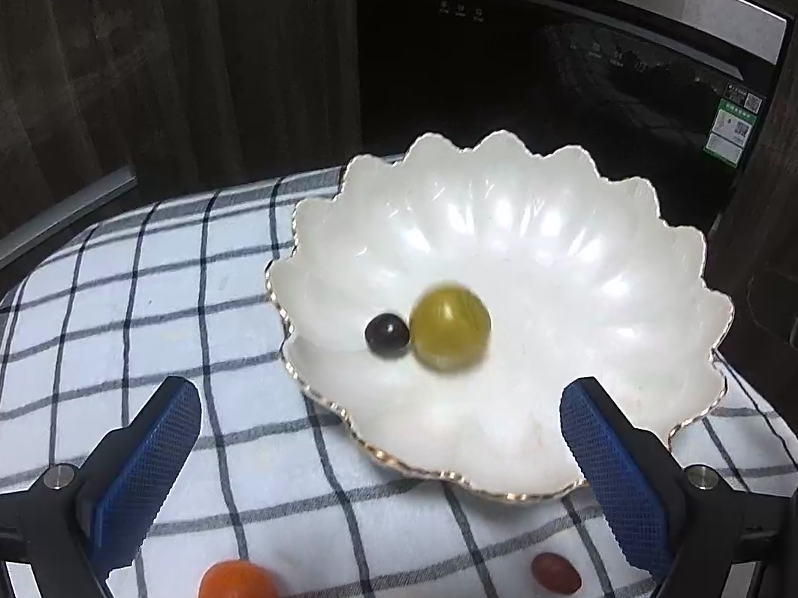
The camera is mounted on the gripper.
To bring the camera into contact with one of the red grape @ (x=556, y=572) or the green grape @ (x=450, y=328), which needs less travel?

The red grape

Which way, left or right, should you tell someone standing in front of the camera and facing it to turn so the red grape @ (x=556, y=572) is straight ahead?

Left

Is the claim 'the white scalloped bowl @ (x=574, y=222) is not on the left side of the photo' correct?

Yes

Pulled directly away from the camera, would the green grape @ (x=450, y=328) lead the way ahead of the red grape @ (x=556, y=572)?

Yes

